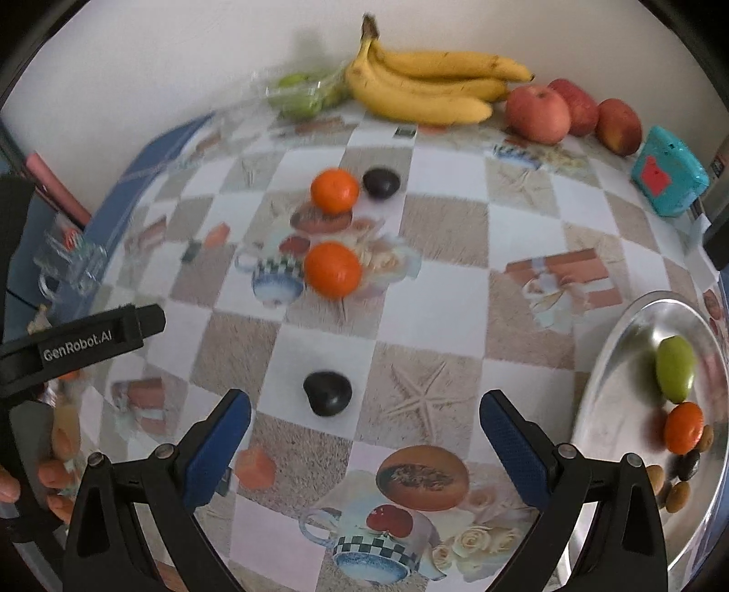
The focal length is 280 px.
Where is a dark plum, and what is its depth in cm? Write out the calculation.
Position in the image: (327, 392)
Edge pixels: (321, 371), (338, 414)
Apparent size = √((338 - 321)² + (414 - 371)²) = 46 px
Real size ≈ 2.6 cm
Distance = focal length · real size / apparent size = 280 · 2.6 / 46 = 15.8 cm
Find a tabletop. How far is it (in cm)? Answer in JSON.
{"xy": [410, 318], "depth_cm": 17.3}
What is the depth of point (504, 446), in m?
0.083
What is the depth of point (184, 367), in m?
0.187
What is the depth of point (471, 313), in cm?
16.7
